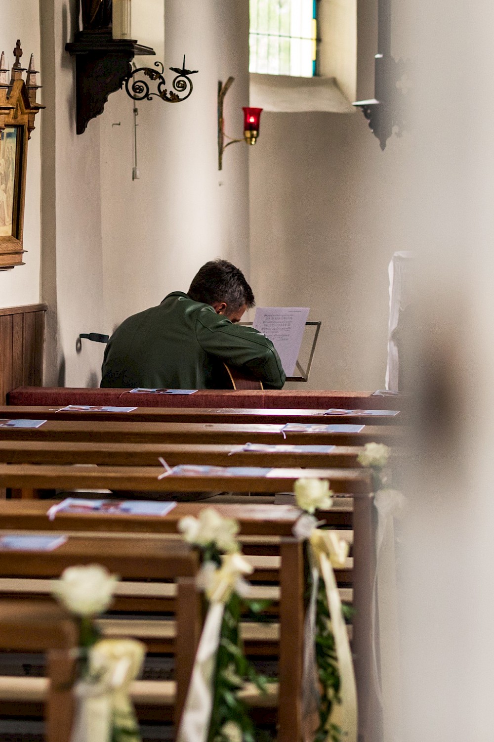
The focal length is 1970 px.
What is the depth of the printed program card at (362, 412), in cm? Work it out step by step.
Endpoints: (324, 411), (399, 414)
Actual size: about 24.4 cm
Size in the image = sqrt((399 - 324)^2 + (414 - 411)^2) = 75 px
Distance from the camera = focal length * actual size / size in the image = 1970 * 24.4 / 75 = 640.9 cm
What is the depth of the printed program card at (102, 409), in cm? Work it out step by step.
Endpoints: (60, 407), (135, 409)
Actual size: about 25.2 cm
Size in the image = sqrt((135 - 60)^2 + (409 - 407)^2) = 75 px
Distance from the camera = focal length * actual size / size in the image = 1970 * 25.2 / 75 = 661.9 cm
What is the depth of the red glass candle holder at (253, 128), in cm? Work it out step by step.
Endpoints: (252, 107), (249, 144)
Actual size: about 30.0 cm
Size in the image = sqrt((252 - 249)^2 + (144 - 107)^2) = 37 px
Distance from the camera = focal length * actual size / size in the image = 1970 * 30.0 / 37 = 1597.3 cm
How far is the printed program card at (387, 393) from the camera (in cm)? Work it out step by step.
Endpoints: (372, 392), (400, 392)
Actual size: about 10.5 cm
Size in the image = 400 - 372 = 28 px
Distance from the camera = focal length * actual size / size in the image = 1970 * 10.5 / 28 = 738.8 cm
